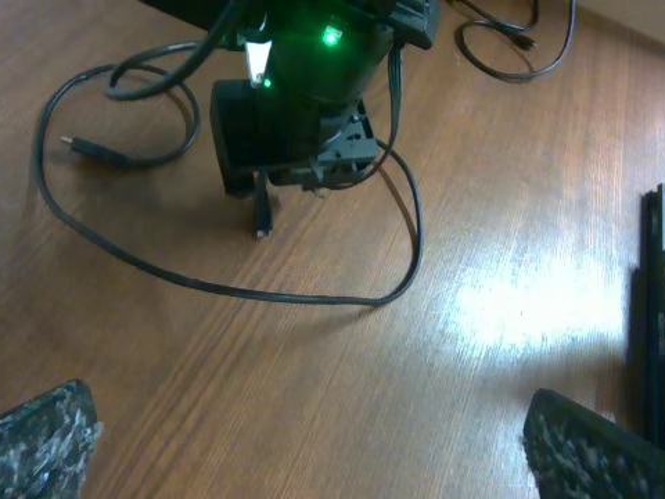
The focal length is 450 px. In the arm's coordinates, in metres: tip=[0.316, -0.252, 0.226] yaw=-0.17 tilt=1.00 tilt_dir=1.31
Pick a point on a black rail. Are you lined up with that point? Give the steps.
Black rail: at (657, 333)
Spot straight below the gripper: (264, 482)
Error right in the image ≈ 0.340 m
Error up in the image ≈ 0.124 m
Image right, in the arm's axes = (cos(yaw), sin(yaw)) = (cos(-0.17), sin(-0.17)) = (0.986, -0.169)
Image up, in the arm's axes = (-sin(yaw), cos(yaw)) = (0.169, 0.986)
Move = error right * image right + error up * image up = 0.340 * (0.986, -0.169) + 0.124 * (0.169, 0.986) = (0.356, 0.065) m
New position = tip + move = (0.316, -0.252) + (0.356, 0.065) = (0.672, -0.187) m
Length of the move = sqrt(0.356^2 + 0.065^2) = 0.362 m
Lined up (within 0.02 m)? 0.362 >= 0.02, so no
